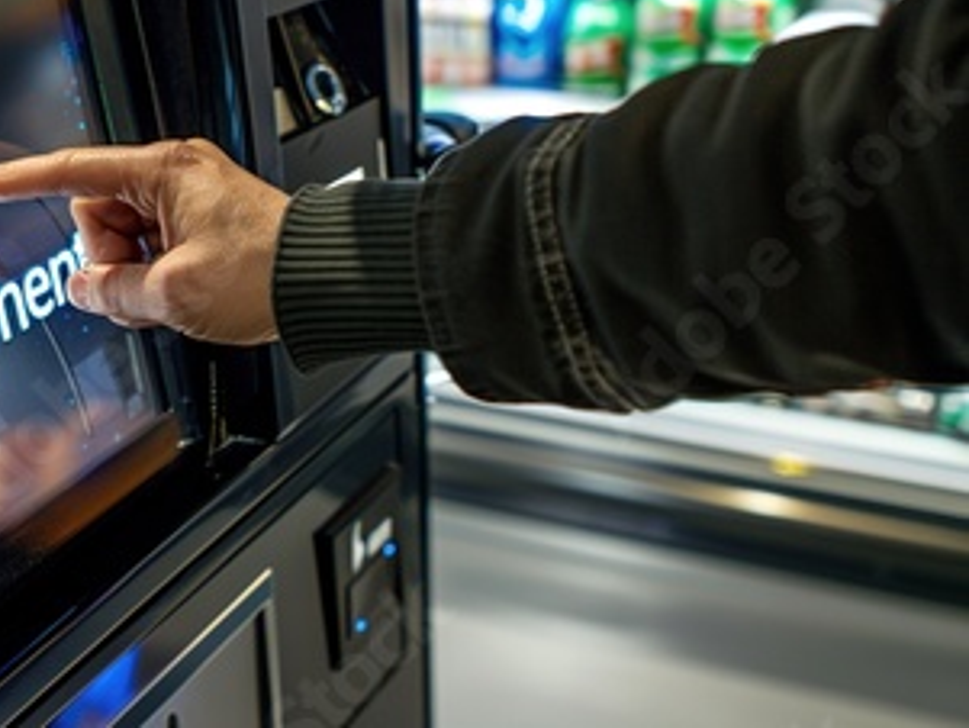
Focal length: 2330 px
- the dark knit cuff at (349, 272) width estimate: 0.10m
